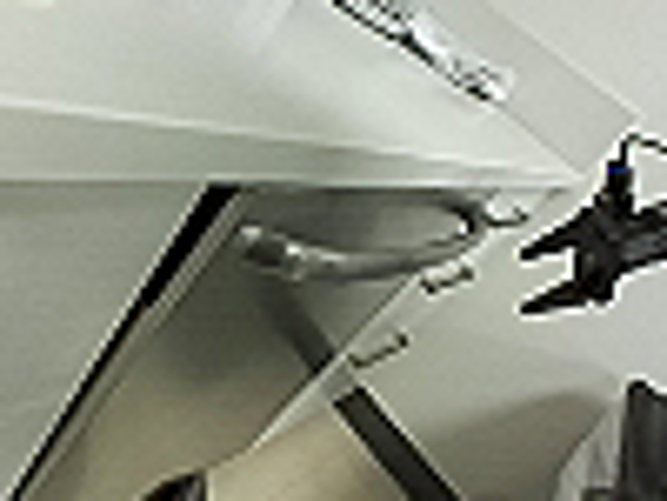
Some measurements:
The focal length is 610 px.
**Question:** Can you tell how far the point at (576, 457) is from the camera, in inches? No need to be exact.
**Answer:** About 46 inches from the camera.

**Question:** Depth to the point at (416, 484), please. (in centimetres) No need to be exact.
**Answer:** Close to 158 centimetres.

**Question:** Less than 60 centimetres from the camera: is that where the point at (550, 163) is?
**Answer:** No.

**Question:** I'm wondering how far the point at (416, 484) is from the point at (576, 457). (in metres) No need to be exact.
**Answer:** Estimated: 0.53 metres.

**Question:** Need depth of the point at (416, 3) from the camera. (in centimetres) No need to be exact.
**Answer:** Its depth is about 116 centimetres.

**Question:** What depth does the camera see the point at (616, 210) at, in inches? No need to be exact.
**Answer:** Looks like 29 inches.

